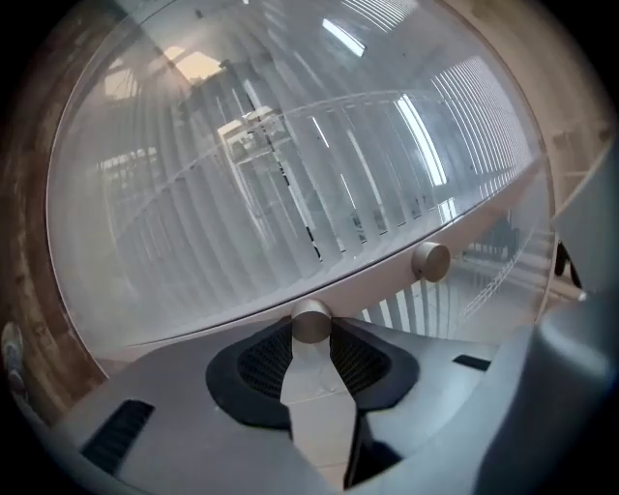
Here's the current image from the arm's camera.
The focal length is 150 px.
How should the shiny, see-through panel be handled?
Gently, without knocking or pressing hard
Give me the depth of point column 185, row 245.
I'd say 4 inches.
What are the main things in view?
Glass panels, round knobs, gripper, wooden floor
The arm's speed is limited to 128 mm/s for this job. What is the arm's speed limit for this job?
128 mm/s
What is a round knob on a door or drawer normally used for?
Pulling it open or closed
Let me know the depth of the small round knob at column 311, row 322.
Maybe 4 inches.
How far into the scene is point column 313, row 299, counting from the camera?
Roughly 4 inches.
